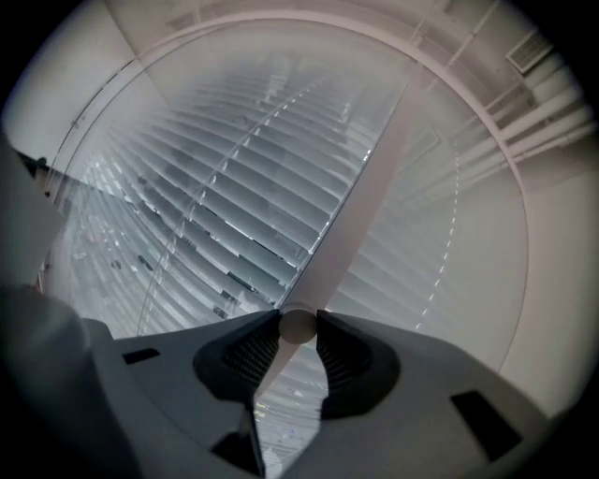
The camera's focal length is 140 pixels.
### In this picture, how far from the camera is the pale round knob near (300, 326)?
Approximately 9.9 cm.

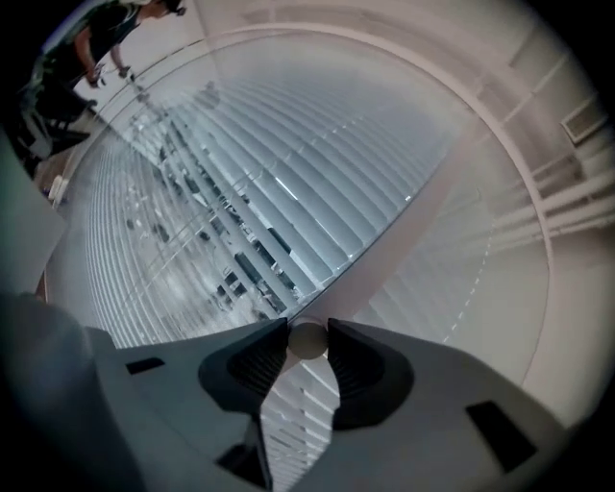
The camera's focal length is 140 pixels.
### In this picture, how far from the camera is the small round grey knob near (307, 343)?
Approximately 10.2 cm.

